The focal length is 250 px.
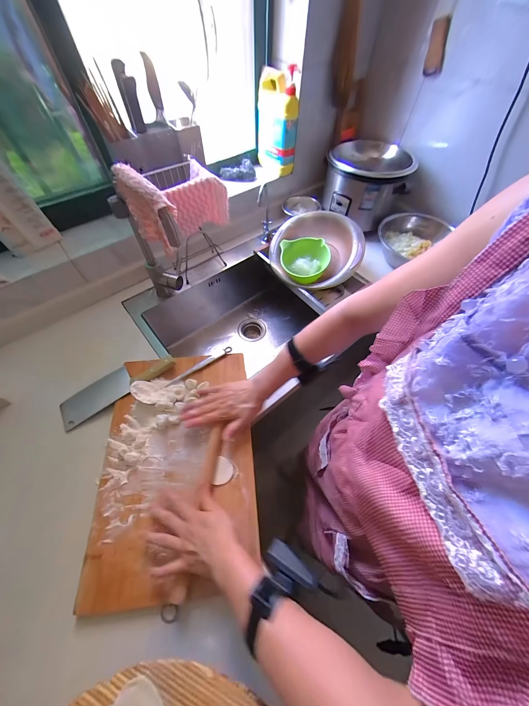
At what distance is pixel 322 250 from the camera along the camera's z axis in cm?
81.0

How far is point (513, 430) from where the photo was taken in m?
0.149

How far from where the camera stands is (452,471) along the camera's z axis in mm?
184

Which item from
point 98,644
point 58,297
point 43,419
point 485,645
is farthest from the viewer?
point 58,297

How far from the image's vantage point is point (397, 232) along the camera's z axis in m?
0.870

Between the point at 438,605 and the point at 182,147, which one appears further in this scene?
the point at 182,147

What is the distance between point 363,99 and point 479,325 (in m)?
1.072

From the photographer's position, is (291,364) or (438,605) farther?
(291,364)

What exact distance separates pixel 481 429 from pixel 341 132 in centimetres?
108.1

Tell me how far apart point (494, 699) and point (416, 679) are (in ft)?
0.173

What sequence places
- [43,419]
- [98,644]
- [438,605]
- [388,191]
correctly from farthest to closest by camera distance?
[388,191] > [43,419] > [98,644] > [438,605]

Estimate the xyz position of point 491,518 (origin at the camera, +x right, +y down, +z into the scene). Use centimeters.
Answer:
(14.4, 10.5, 15.6)

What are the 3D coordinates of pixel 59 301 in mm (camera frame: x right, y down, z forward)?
(-565, -142, 677)

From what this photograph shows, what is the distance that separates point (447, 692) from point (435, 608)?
0.040 metres

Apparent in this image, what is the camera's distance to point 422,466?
197mm

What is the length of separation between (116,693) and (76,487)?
0.395 metres

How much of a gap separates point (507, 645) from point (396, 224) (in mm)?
1006

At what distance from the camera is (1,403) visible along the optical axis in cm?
55.7

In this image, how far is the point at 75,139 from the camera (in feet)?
2.393

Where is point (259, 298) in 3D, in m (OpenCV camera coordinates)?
(-0.022, -0.218, 0.996)

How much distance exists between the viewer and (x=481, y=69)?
2.293ft

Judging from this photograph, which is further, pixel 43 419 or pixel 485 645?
pixel 43 419

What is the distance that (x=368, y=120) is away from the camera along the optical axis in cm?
91.5
